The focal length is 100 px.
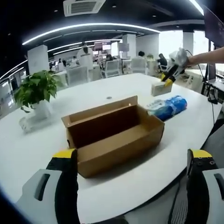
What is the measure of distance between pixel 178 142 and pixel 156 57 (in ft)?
17.20

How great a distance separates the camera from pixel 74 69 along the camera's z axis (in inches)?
67.87

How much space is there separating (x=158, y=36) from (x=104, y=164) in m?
6.38

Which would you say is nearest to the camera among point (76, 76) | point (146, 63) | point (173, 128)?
point (173, 128)

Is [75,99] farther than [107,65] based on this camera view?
No

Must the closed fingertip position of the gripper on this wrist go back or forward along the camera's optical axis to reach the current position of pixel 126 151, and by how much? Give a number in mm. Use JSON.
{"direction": "forward", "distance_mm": 124}

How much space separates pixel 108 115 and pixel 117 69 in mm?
2889

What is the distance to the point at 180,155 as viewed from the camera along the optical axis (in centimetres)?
25.0

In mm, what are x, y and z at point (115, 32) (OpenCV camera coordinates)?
(-23, -5016, 4868)

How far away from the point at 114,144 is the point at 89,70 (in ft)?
9.34

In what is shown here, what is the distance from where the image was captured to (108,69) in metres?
2.74

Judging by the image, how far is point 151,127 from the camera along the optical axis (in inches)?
13.50

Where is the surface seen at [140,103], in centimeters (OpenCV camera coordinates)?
(17.1, -5.2, 57.5)

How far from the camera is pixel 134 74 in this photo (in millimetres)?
1247

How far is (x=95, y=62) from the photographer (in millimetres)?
3465

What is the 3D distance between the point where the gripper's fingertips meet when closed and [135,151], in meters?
0.17

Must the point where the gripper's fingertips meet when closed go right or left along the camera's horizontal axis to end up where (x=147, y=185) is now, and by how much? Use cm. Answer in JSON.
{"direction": "right", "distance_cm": 6.3}

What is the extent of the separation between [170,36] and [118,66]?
3810 mm

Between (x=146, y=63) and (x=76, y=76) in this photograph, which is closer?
(x=76, y=76)

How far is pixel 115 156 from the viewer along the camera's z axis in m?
0.24

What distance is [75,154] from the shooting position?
0.11m

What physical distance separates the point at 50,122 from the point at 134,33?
22.803ft

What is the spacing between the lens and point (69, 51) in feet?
17.64

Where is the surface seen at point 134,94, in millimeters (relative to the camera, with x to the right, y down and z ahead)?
(160, -122, 687)

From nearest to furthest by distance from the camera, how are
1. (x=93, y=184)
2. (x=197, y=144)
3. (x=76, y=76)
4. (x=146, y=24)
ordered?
(x=93, y=184) < (x=197, y=144) < (x=76, y=76) < (x=146, y=24)

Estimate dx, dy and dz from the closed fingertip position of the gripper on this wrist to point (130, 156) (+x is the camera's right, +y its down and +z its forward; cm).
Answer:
(2.9, 8.7, 14.7)
